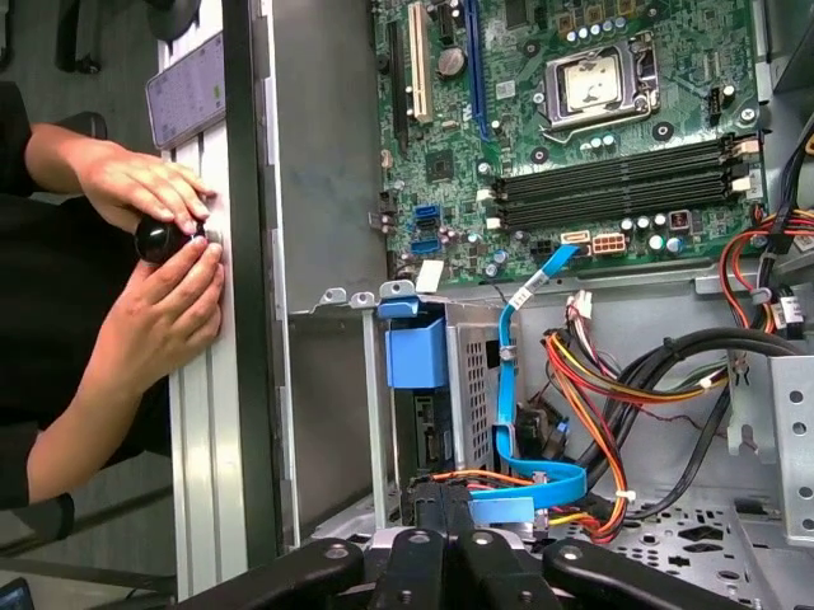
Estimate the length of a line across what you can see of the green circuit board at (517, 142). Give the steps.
True span ≈ 21.9 cm
Endpoints: (382, 142), (697, 142)
Span in the image = 697 - 382 = 315 px
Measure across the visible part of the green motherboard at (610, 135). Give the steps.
True span ≈ 24.9 cm
Endpoints: (382, 143), (757, 131)
Span in the image = sqrt((757 - 382)^2 + (143 - 131)^2) = 375 px
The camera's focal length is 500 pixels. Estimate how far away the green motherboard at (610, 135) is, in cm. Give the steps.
Depth = focal length * true span / span in the image = 500 * 24.9 / 375 = 33.2 cm
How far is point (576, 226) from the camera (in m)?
0.333
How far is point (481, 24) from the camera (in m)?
0.364
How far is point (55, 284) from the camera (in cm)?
61.6
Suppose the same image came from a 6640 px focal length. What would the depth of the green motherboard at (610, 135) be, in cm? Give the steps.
Depth = focal length * true span / span in the image = 6640 * 24.9 / 375 = 440.9 cm
